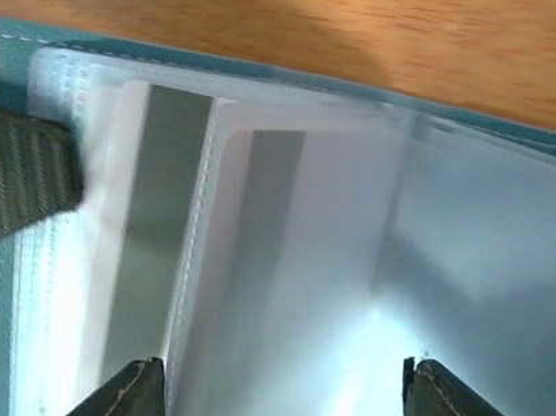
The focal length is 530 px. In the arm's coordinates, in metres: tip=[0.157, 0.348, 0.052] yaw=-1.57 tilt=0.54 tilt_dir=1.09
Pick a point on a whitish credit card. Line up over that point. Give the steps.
Whitish credit card: at (286, 285)
Where the gripper would land: (341, 330)
Error right in the image ≈ -0.004 m
Error up in the image ≈ 0.016 m
Image right, in the arm's axes = (cos(yaw), sin(yaw)) = (cos(-1.57), sin(-1.57)) = (0.001, -1.000)
Image up, in the arm's axes = (-sin(yaw), cos(yaw)) = (1.000, 0.001)
Move = error right * image right + error up * image up = -0.004 * (0.001, -1.000) + 0.016 * (1.000, 0.001) = (0.016, 0.004) m
Target = tip + move = (0.157, 0.348) + (0.016, 0.004) = (0.173, 0.352) m
Length of the move = sqrt(0.016^2 + 0.004^2) = 0.016 m
Lined up before the move (within 0.02 m)? 0.016 < 0.02, so yes
